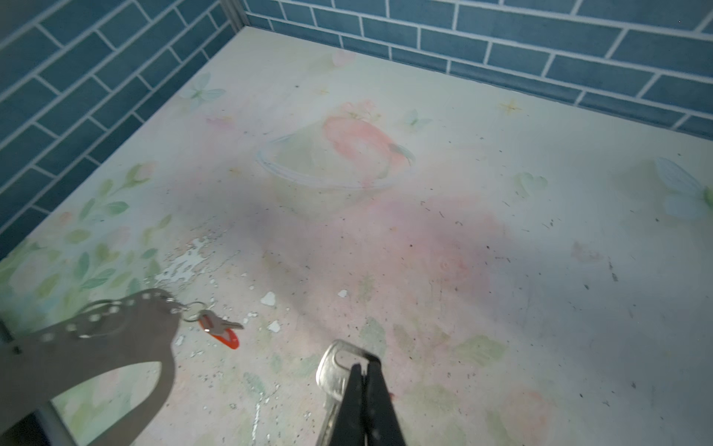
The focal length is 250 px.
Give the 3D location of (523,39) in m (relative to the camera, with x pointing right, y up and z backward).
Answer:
(0.243, 0.275, -0.380)

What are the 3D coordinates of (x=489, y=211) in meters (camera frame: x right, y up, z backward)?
(0.170, 0.028, -0.337)

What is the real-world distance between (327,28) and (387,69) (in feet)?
0.616

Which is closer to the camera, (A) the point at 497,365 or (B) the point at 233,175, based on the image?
(A) the point at 497,365

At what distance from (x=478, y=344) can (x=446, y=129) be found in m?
0.297

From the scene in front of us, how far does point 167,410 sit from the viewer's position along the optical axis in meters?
0.298

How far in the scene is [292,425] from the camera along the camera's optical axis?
27.3 centimetres

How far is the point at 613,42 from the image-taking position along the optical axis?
0.330m

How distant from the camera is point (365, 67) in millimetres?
494

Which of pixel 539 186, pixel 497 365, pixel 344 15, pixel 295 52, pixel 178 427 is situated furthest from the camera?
pixel 295 52

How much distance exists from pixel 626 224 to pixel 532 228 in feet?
0.347

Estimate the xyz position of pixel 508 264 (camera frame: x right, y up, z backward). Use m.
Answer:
(0.178, -0.035, -0.307)

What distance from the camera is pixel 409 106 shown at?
17.14 inches

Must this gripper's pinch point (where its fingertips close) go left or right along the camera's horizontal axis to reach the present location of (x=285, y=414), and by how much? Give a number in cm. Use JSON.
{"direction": "left", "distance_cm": 8.5}

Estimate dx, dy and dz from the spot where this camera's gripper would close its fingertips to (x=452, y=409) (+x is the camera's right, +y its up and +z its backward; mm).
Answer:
(93, -118, -164)

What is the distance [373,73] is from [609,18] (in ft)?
1.104

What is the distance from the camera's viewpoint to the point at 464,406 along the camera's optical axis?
0.844ft

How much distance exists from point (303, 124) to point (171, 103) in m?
0.336

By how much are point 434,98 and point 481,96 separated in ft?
0.247

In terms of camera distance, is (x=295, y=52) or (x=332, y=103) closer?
(x=332, y=103)

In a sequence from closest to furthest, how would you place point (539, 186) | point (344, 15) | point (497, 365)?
point (497, 365)
point (539, 186)
point (344, 15)

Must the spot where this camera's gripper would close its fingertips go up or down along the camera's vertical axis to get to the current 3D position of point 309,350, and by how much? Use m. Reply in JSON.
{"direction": "down", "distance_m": 0.081}

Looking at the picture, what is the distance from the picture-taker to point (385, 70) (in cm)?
48.2

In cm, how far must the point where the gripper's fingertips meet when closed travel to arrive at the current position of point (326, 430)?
22.7

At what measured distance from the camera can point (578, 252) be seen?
301 millimetres

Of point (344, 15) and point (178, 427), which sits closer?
point (178, 427)

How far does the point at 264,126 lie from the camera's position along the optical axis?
471 millimetres
